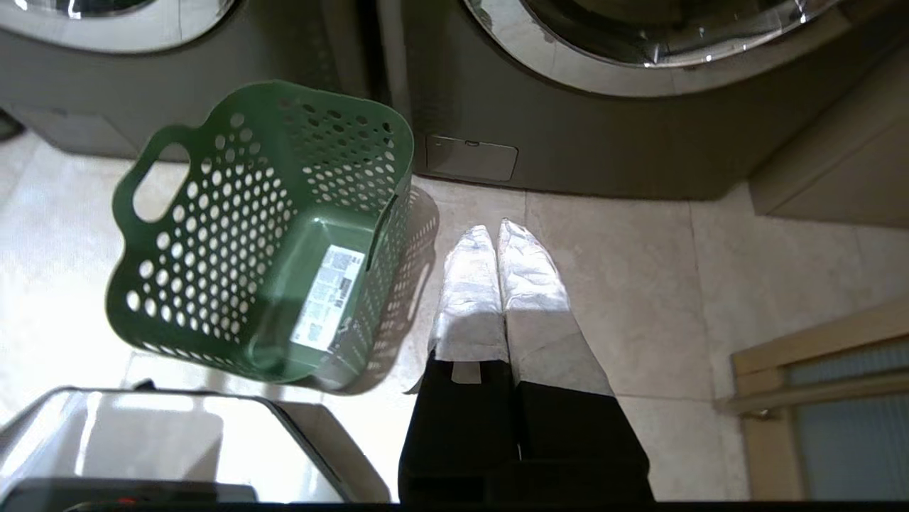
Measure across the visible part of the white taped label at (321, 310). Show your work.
Physical span ≈ 19.1 cm
Opposite edges: (308, 346), (346, 249)
Span in pixels = √((346 - 308)² + (346 - 249)²) = 104 px
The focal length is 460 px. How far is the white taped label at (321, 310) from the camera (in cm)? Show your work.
Depth = focal length × physical span / span in pixels = 460 × 19.1 / 104 = 84.5 cm
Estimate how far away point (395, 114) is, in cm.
63.6
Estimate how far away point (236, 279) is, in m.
0.745
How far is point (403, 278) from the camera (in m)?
0.862
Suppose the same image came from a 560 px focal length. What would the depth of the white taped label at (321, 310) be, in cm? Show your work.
Depth = focal length × physical span / span in pixels = 560 × 19.1 / 104 = 102.8 cm
